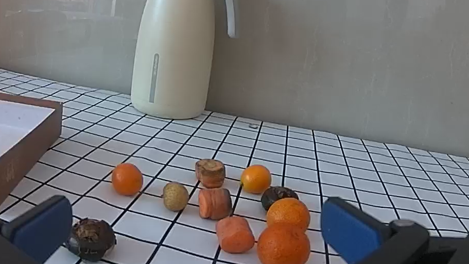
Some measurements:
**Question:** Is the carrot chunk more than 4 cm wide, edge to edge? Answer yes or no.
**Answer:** no

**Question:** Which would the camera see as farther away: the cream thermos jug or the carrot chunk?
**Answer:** the cream thermos jug

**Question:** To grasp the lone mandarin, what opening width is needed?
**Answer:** 3.3 cm

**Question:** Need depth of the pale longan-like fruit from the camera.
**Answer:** 36.0 cm

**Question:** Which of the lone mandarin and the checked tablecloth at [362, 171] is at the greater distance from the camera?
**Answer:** the checked tablecloth

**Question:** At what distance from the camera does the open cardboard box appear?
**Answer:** 31.6 cm

